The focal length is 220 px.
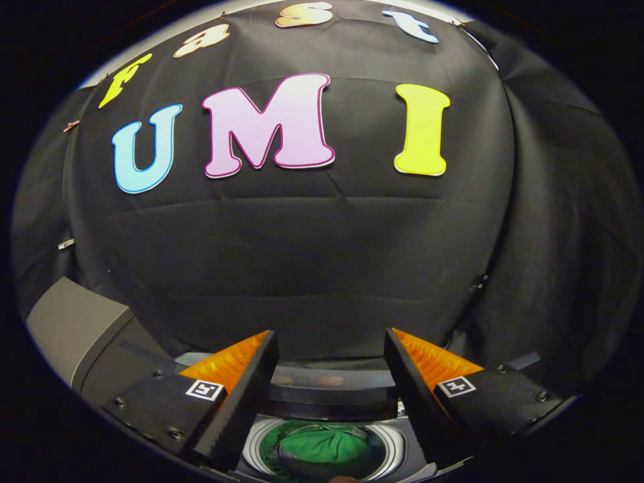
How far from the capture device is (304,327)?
29.36 inches

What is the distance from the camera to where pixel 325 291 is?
67.4cm

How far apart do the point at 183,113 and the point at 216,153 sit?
8.31 inches

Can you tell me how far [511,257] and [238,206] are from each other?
889 mm

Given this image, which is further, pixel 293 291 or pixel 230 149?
pixel 293 291

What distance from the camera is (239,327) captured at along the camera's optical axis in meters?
0.746

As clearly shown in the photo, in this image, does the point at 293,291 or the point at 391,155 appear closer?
the point at 391,155

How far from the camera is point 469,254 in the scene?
2.056ft

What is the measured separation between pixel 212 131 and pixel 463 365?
0.685 m

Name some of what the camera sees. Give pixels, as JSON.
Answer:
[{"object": "grey slab", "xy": [76, 323]}]

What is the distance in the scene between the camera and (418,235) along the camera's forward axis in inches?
23.53

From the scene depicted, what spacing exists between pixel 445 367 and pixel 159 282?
888mm

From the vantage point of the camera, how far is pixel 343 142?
1.615 feet

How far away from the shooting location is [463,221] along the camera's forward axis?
58.0 cm

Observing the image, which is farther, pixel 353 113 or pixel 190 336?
pixel 190 336

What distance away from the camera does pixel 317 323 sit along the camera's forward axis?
73.7cm

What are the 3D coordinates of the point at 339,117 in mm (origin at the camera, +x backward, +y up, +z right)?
(-464, 354, 38)

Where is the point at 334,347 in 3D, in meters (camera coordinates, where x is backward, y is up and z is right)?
(-0.802, -0.494, 0.047)
